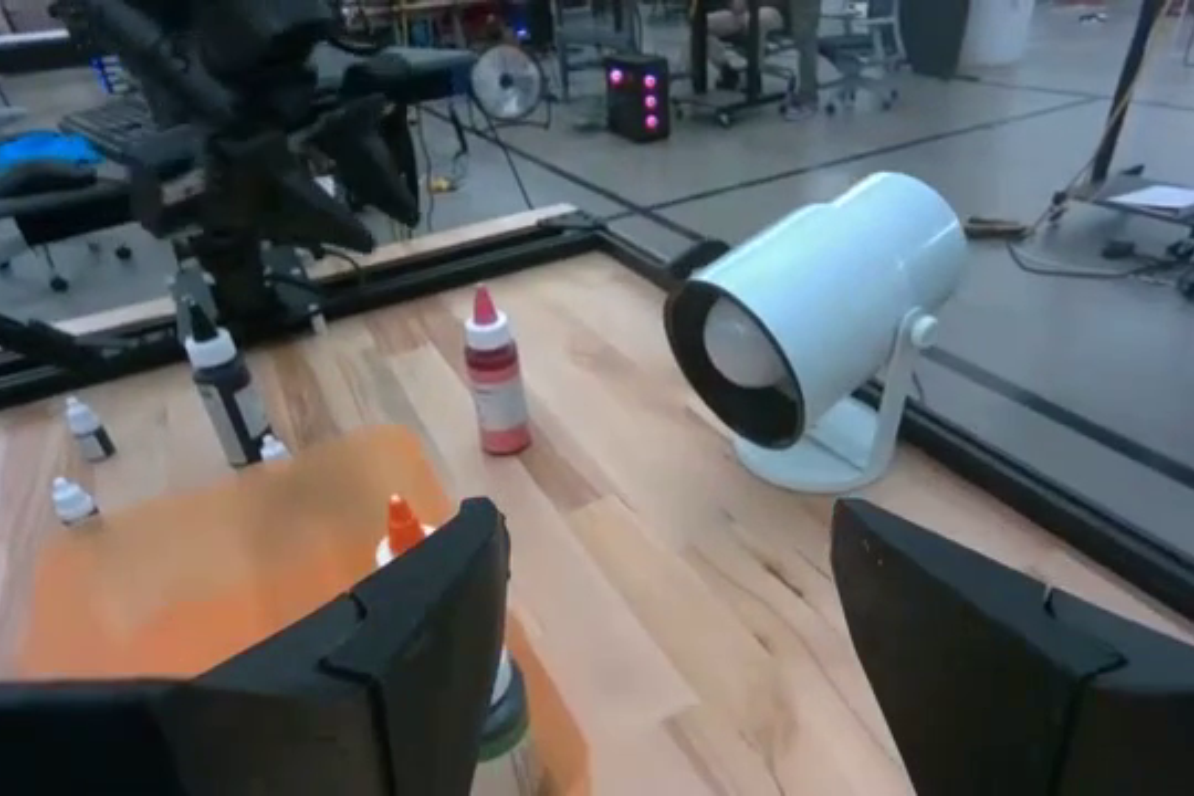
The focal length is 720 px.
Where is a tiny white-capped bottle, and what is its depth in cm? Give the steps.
Location: (82, 421)
Endpoints: (70, 396), (102, 459)
Size in pixels = √((102 - 70)² + (459 - 396)²) = 71 px
Real size ≈ 5.0 cm
Distance = focal length · real size / size in pixels = 720 · 5.0 / 71 = 50.7 cm
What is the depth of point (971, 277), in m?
2.709
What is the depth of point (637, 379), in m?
0.570
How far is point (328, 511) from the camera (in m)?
0.431
